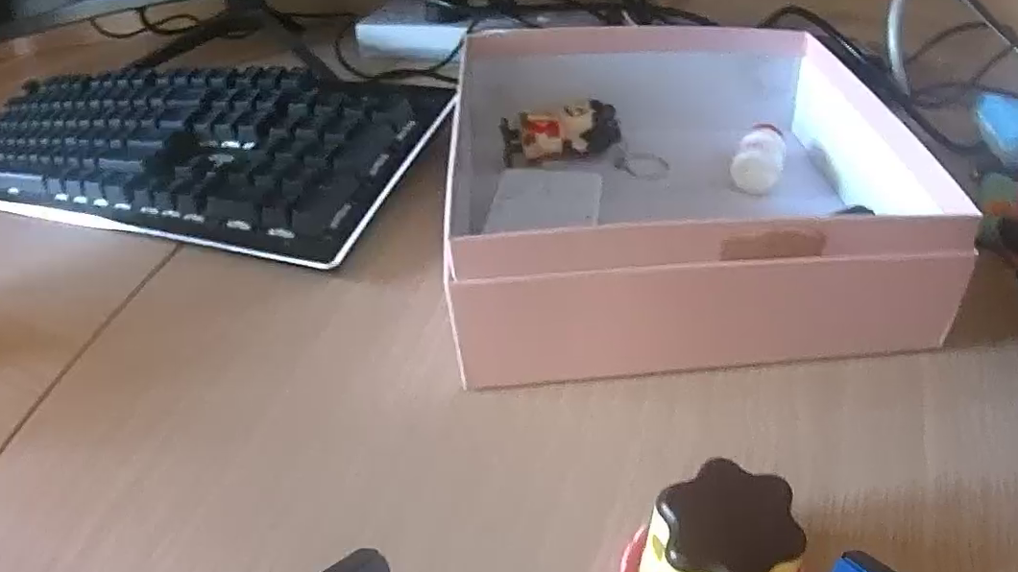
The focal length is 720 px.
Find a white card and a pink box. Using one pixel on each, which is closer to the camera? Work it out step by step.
White card: at (547, 200), depth ≈ 31.6 cm
Pink box: at (701, 297), depth ≈ 24.3 cm
Compare the depths: 24.3 < 31.6
Closer to the camera: pink box
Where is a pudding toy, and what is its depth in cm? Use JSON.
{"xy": [716, 566], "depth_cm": 16.9}
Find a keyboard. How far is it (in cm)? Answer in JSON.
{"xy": [191, 154], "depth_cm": 32.8}
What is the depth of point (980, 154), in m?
0.401
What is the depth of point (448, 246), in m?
0.217
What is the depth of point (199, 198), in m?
0.304
